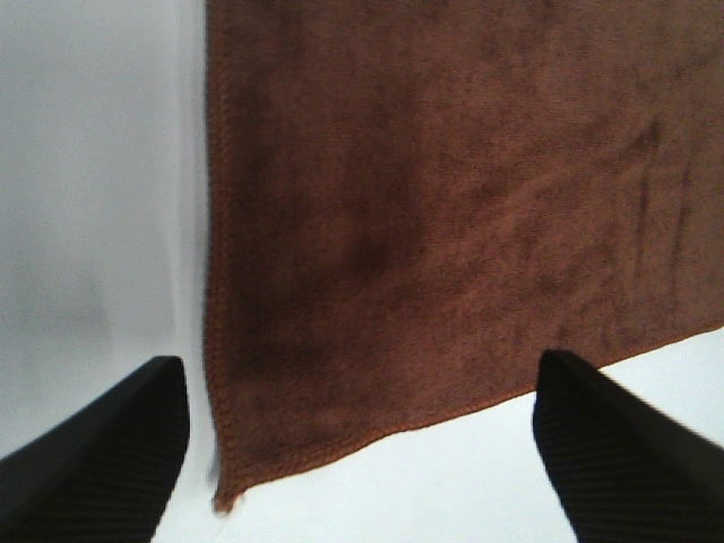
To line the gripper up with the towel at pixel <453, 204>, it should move 31 mm to the right and 22 mm up.
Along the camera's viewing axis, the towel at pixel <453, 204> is 180 mm out.
